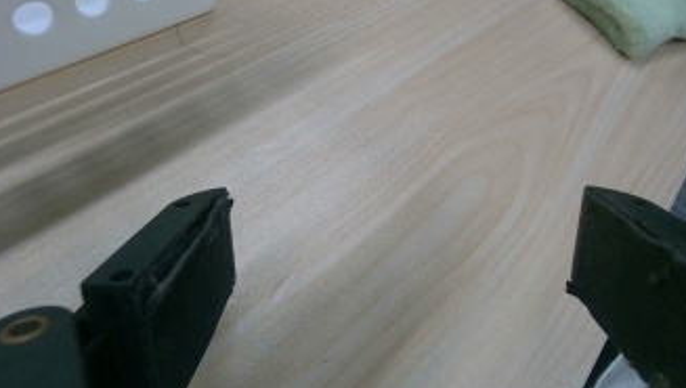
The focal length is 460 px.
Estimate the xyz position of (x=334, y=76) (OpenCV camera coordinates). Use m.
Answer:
(-0.003, -0.042, 0.163)

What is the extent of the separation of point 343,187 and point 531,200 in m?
0.071

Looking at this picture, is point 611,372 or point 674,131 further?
point 611,372

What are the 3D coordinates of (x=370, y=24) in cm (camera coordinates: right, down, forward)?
(1.1, -6.9, 18.3)

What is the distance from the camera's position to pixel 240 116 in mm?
144

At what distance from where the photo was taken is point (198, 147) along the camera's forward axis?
134mm

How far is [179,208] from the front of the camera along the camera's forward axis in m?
0.081

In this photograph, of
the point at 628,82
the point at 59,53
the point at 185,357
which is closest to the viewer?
the point at 185,357

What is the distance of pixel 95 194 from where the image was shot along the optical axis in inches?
4.73

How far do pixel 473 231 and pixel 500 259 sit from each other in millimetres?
12

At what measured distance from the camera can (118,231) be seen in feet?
0.383

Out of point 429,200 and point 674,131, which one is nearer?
point 429,200

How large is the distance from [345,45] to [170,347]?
0.134 m

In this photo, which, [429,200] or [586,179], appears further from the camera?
[586,179]

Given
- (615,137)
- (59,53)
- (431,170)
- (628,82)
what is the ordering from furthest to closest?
(628,82) > (615,137) > (431,170) > (59,53)

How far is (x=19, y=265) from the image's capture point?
10.8 cm

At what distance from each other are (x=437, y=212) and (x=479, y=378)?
5.0 centimetres

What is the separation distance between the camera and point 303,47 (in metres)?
0.166

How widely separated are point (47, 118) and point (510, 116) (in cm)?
15.7

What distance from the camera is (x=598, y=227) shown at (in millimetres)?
84

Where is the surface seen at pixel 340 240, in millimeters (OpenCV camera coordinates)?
(0, 13, 132)

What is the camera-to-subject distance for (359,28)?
0.591 ft

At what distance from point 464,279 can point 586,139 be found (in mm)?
96
